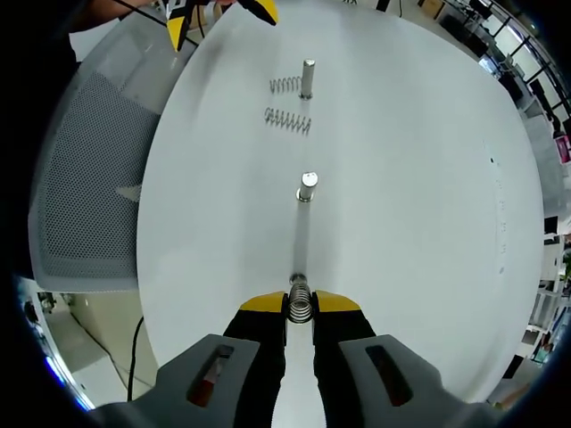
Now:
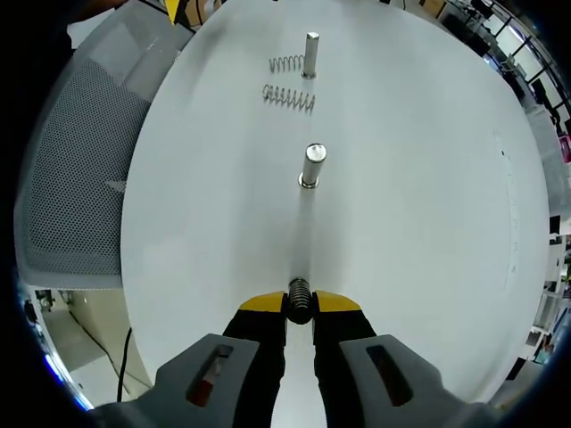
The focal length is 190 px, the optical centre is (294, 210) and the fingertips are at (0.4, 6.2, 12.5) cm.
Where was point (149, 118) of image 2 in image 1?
[159, 133]
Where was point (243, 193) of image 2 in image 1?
[248, 206]
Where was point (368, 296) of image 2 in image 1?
[359, 294]
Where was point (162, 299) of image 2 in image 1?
[175, 299]
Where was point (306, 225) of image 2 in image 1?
[303, 232]
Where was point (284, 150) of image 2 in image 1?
[282, 168]
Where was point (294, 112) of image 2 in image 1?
[292, 133]
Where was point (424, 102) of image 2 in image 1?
[414, 116]
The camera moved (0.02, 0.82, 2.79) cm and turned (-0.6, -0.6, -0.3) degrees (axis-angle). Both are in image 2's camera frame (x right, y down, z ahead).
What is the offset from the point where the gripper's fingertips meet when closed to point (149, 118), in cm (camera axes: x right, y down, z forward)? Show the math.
Same point in image 1: (159, 133)
Lens distortion: too large to triangulate
Depth by eye ≈ 16.7 cm
Right of the camera ≈ -18.6 cm
Down from the camera ≈ -11.8 cm
Offset = (right, down, depth) - fingertips = (-18.6, -11.8, 16.7) - (0.4, 6.2, 12.5) = (-19.0, -18.0, 4.2) cm
Between the fingers? no
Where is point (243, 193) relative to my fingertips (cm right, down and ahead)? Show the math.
Same point in image 1: (248, 206)
Lens distortion: small
With the camera's turn undone = (248, 206) rotated by (0.6, 0.6, 0.3) degrees = (250, 204)
Parallax in y = 204 - 193 = 11 px
Pixels from centre = 204 - 210 = -6 px
Depth = (focal length · move down - pixels from centre · move ahead) / parallax = (190 · 0.82 - (-6) · 2.79) / 11 = (155.8 - (-16.74)) / 11 = 172.54 / 11 = 15.7 cm
Right of the camera ≈ -4.4 cm
Down from the camera ≈ -1.4 cm
Offset = (right, down, depth) - fingertips = (-4.4, -1.4, 15.7) - (0.4, 6.2, 12.5) = (-4.8, -7.6, 3.2) cm
Between the fingers? no
